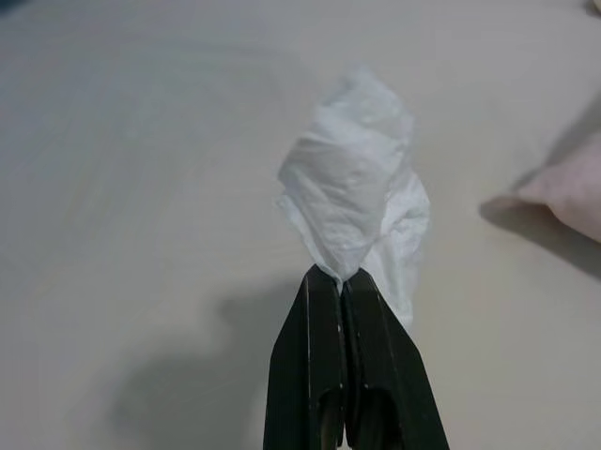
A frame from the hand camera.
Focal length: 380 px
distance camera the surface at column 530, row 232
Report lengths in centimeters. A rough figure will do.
Its depth is about 29 centimeters.

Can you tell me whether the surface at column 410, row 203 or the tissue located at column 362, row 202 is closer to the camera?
The tissue located at column 362, row 202 is closer.

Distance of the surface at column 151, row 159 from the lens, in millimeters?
Maybe 374 millimeters.

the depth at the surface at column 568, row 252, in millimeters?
That's 273 millimeters.

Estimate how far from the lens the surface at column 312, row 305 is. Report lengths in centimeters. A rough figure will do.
Estimated at 8 centimeters.

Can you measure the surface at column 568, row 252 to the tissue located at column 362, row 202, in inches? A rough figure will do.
10 inches or so.

